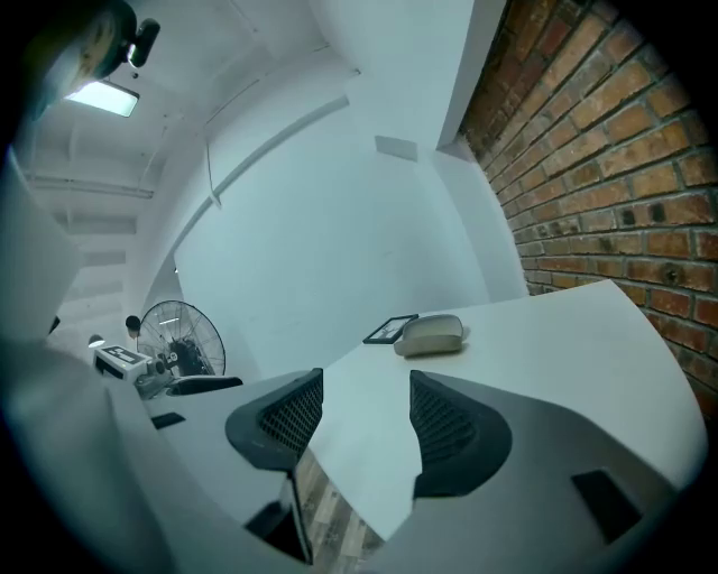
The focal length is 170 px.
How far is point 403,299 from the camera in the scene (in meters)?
0.883

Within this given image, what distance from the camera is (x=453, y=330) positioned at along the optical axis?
1.231 feet

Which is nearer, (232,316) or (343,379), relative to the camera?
(343,379)

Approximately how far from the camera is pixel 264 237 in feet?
3.301

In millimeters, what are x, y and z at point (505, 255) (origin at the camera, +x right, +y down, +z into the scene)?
(643, -145, 615)

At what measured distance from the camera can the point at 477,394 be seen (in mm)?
63

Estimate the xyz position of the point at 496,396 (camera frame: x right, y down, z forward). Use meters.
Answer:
(0.062, 0.050, 0.057)

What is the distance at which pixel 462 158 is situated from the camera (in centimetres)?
59.6

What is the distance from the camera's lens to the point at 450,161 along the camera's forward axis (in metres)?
0.616

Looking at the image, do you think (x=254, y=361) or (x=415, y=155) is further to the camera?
(x=254, y=361)

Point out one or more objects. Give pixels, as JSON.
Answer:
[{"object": "beige glasses case", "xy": [429, 332]}]

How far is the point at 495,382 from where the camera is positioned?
0.703 feet

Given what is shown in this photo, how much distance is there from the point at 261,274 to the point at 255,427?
118.6 cm

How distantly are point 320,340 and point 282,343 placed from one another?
0.303m

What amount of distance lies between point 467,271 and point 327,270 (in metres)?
0.762

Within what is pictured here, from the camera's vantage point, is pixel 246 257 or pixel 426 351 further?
pixel 246 257

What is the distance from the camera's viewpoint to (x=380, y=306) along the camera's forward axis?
0.911 meters

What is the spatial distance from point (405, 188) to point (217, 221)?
144.2cm
